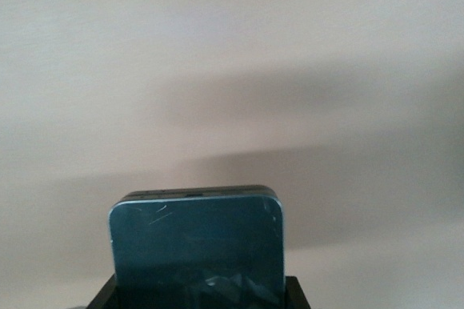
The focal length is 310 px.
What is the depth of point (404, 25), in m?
0.21
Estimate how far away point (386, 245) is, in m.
0.27
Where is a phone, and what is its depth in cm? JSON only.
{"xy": [198, 252], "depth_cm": 13.3}
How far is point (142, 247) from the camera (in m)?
0.13
